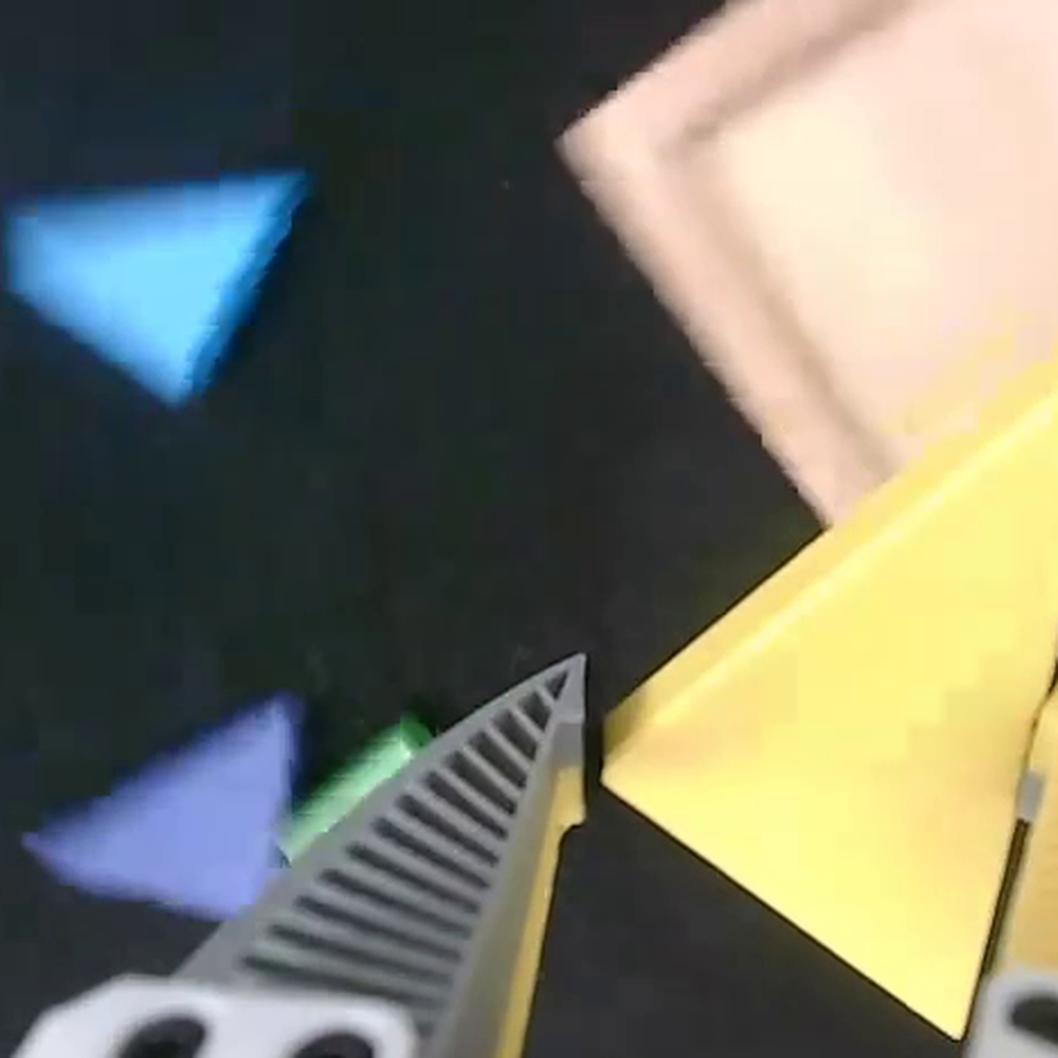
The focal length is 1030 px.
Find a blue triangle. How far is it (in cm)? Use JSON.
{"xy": [150, 272], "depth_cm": 16.0}
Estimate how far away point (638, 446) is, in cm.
17.0
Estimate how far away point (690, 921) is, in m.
0.20
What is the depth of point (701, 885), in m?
0.19
